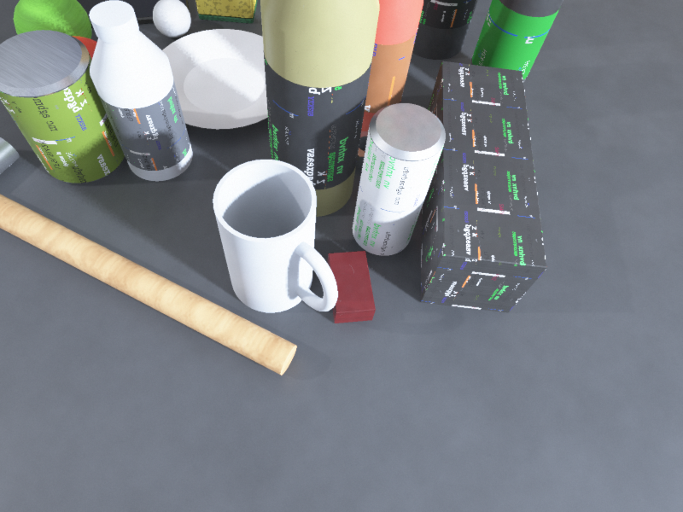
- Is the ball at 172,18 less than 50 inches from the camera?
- Yes.
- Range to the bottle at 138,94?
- About 15.4 inches.
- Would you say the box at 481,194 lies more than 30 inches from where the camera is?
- No.
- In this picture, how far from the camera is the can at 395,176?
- 14.0 inches from the camera.
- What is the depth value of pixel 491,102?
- Pixel 491,102 sits about 17.6 inches away.
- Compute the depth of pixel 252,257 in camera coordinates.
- It's about 13.5 inches away.
